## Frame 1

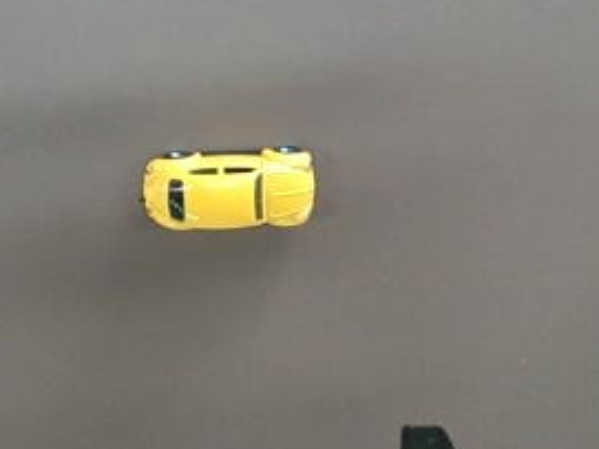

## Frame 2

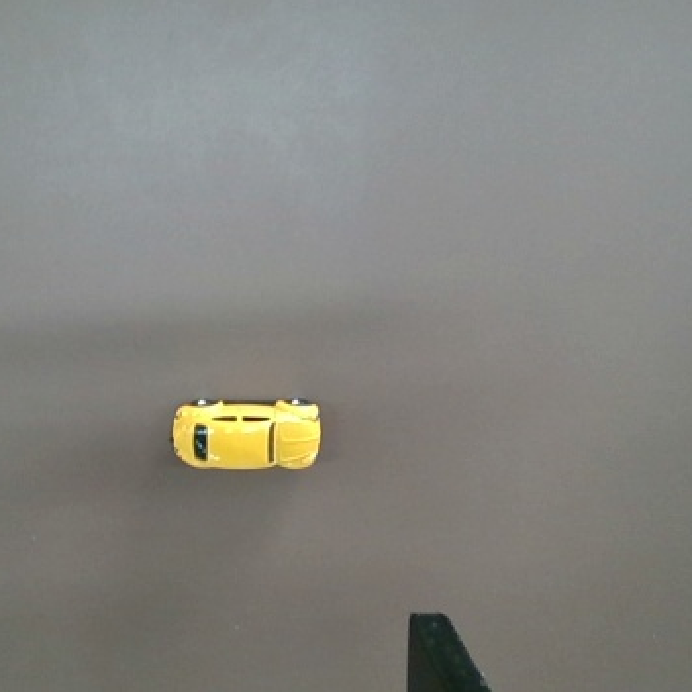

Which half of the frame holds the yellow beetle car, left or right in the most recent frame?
Left.
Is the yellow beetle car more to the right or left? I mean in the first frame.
Left.
